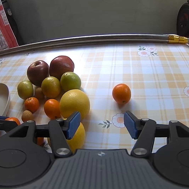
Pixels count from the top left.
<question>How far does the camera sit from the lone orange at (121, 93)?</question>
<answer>roughly 23.8 cm</answer>
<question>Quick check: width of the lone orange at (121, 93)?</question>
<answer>roughly 3.7 cm</answer>
